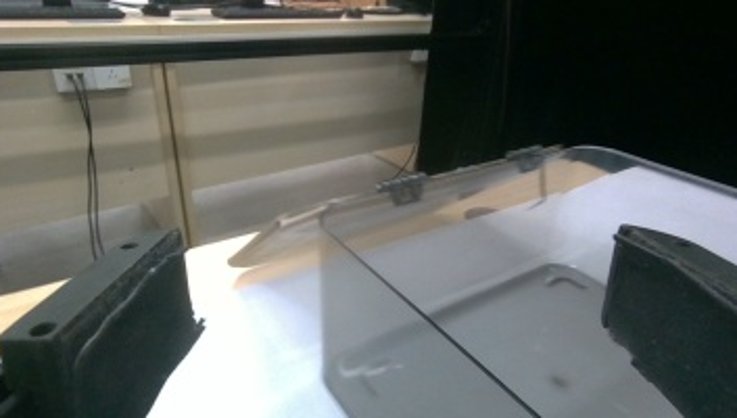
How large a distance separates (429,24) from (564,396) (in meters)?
1.37

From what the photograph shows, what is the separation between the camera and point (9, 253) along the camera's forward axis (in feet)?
4.77

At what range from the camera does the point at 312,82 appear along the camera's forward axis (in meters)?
1.50

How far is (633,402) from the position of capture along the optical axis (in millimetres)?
246

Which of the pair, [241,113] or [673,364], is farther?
[241,113]

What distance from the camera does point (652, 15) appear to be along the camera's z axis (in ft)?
3.83

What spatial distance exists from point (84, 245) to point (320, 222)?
1.64 meters

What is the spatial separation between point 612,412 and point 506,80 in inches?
50.87

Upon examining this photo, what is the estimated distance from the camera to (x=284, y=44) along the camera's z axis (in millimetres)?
1016

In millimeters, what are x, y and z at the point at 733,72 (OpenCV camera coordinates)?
(831, -312, 1065)

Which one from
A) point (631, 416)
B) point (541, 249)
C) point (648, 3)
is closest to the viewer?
point (631, 416)

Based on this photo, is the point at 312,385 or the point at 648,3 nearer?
the point at 312,385

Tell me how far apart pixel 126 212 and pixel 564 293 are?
1615 mm

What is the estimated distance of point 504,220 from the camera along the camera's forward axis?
31.4 cm

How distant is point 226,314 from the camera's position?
0.28 metres

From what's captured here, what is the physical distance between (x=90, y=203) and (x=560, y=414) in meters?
1.33

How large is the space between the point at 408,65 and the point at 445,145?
38.3cm

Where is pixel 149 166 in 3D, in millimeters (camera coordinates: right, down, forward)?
(-640, -125, 1296)

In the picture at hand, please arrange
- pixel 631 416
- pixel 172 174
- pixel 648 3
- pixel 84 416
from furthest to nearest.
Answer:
1. pixel 172 174
2. pixel 648 3
3. pixel 631 416
4. pixel 84 416

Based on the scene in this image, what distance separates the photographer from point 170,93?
4.119 feet

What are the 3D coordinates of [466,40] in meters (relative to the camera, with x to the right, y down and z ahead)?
(0.283, -0.488, 1.334)

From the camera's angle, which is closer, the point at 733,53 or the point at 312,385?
the point at 312,385

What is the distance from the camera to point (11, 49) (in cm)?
74.2
